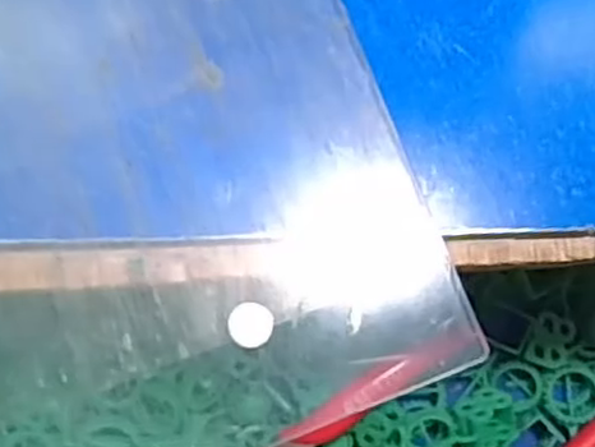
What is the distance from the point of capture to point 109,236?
0.751 ft

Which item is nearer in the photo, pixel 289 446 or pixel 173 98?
pixel 173 98

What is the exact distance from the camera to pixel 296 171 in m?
0.235

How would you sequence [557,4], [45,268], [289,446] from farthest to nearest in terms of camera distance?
[289,446]
[557,4]
[45,268]

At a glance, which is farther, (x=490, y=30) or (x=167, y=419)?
(x=167, y=419)

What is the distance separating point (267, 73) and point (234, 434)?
0.173 m

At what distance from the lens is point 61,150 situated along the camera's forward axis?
23.2 centimetres

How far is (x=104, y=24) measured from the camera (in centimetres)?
24.2

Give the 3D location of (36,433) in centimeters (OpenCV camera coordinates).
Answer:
(-10.5, 8.5, 33.5)

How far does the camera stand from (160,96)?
0.238 meters

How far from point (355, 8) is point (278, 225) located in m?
0.068

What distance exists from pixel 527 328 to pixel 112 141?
8.05 inches

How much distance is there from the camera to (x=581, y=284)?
364 millimetres

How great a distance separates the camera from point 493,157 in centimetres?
23.8

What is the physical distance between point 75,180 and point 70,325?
0.039 metres

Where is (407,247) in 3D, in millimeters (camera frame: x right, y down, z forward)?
(30, 7, 228)

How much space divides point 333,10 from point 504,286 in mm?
166

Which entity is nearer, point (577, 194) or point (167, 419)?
point (577, 194)

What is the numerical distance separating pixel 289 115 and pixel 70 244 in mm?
69

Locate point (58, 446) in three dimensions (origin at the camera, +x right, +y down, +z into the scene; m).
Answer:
(-0.097, 0.090, 0.336)

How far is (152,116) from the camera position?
236mm

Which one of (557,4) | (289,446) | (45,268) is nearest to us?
(45,268)

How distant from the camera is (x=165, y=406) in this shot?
339 mm
